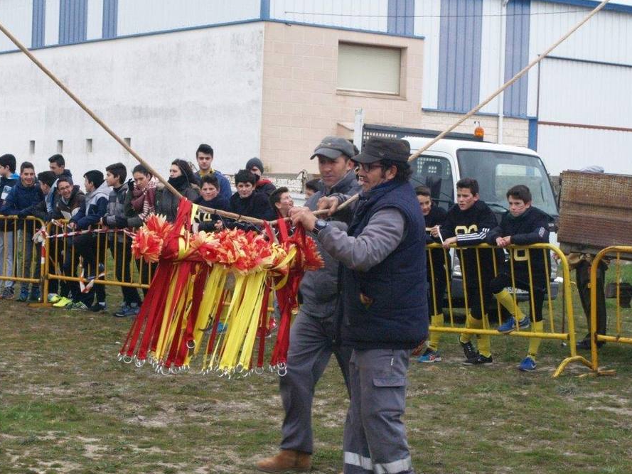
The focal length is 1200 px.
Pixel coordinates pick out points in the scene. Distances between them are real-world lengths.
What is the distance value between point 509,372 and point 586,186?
83.2 inches

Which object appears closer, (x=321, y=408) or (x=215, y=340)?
(x=215, y=340)

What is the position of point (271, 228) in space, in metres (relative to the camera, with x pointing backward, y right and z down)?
(-6.48, -0.24, -0.05)

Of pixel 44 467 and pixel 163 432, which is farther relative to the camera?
pixel 163 432

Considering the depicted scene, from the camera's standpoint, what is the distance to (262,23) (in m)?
25.7

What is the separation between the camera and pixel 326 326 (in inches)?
259

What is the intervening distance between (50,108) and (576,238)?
79.2 feet

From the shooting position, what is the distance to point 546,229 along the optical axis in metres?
10.8

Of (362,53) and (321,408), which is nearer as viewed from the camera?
(321,408)

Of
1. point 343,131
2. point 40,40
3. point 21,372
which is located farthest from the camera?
point 40,40

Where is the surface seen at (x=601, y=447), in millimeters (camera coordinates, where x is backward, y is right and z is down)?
(-7642, 1820, 1340)

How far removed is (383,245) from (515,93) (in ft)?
80.0

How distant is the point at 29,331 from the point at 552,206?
20.7ft

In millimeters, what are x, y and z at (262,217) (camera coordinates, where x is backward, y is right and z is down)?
(-12306, -546, -196)

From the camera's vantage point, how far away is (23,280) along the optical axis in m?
15.1

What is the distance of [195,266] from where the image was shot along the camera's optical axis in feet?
20.7

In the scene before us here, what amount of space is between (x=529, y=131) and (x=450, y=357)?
18992 mm

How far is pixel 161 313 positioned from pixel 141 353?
9.3 inches

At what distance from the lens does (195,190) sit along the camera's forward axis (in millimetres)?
12711

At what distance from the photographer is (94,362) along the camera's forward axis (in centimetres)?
1054

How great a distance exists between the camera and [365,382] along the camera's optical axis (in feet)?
19.1

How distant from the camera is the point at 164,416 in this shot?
8.24 meters

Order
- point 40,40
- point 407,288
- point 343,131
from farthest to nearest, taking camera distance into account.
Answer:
point 40,40, point 343,131, point 407,288
